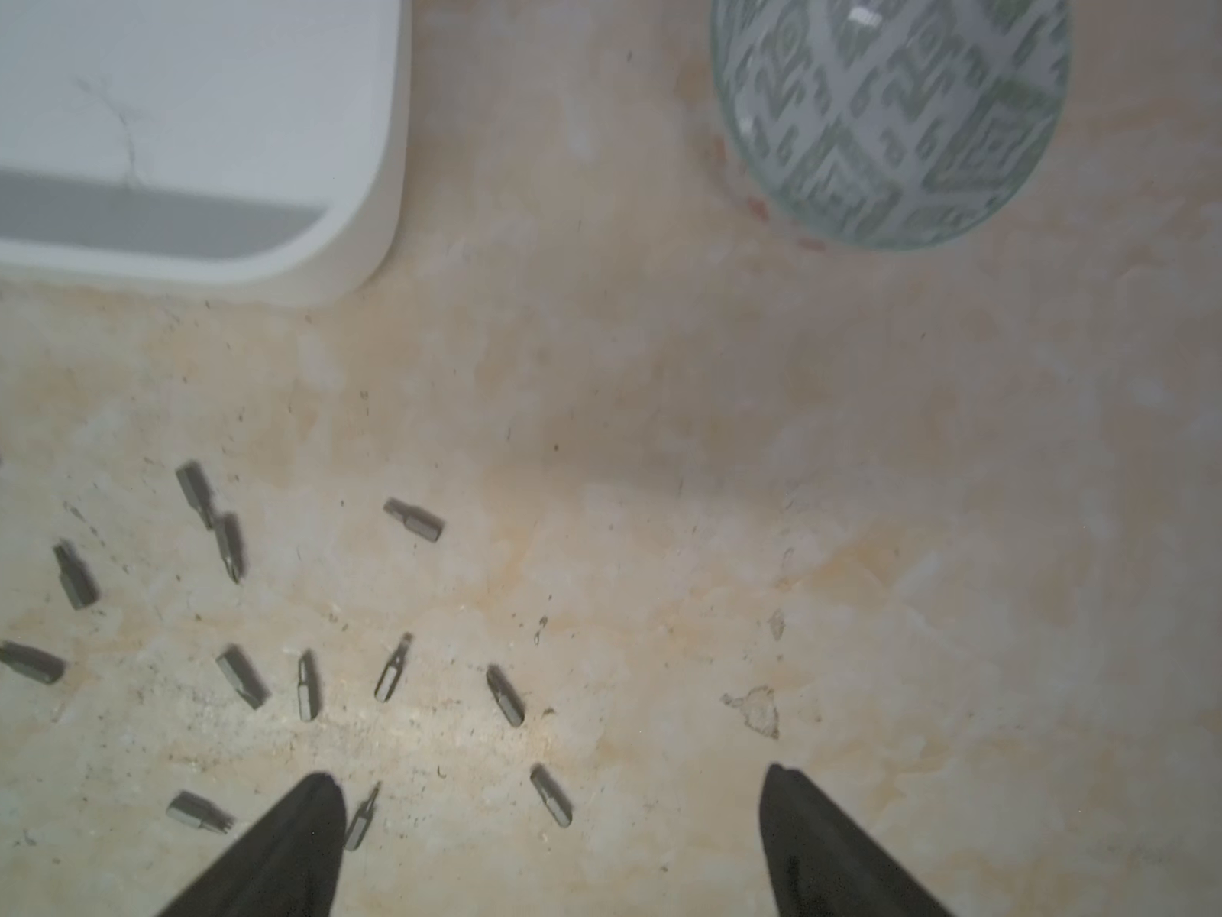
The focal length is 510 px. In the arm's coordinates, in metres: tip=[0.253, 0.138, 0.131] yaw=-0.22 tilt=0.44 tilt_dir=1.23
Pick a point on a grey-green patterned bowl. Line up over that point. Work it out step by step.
Grey-green patterned bowl: pixel (893, 106)
Spot straight below the gripper: (542, 599)
Offset right in the image ~ 0.136 m
Offset up in the image ~ 0.185 m
Image right, in the arm's axes = (cos(yaw), sin(yaw)) = (cos(-0.22), sin(-0.22)) = (0.976, -0.218)
Image up, in the arm's axes = (-sin(yaw), cos(yaw)) = (0.218, 0.976)
Move = offset right * image right + offset up * image up = 0.136 * (0.976, -0.218) + 0.185 * (0.218, 0.976) = (0.173, 0.151) m
New position = tip + move = (0.253, 0.138) + (0.173, 0.151) = (0.426, 0.289) m
Length of the move = sqrt(0.173**2 + 0.151**2) = 0.230 m
Lined up already (within 0.02 m)? 0.230 >= 0.02, so no
